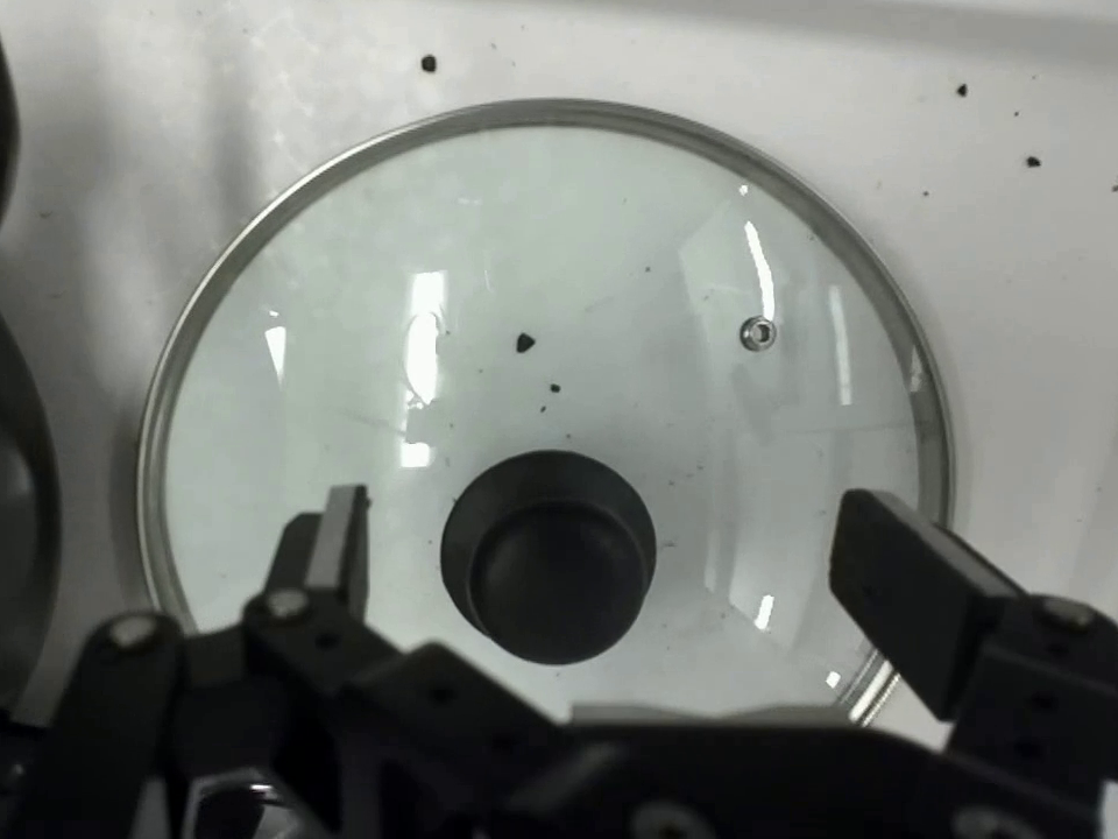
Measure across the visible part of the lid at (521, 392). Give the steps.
True span ~ 23.4 cm
Opposite edges: (185, 311), (948, 497)
Apparent span = sqrt((948 - 185)**2 + (497 - 311)**2) = 785 px
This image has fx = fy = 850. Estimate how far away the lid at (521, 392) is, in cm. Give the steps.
Distance = focal length * true span / apparent span = 850 * 23.4 / 785 = 25.3 cm
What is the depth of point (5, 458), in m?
0.24
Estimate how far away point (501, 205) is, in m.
0.24
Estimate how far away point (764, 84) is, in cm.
22.7
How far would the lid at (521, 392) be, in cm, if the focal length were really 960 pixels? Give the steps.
Distance = focal length * true span / apparent span = 960 * 23.4 / 785 = 28.6 cm
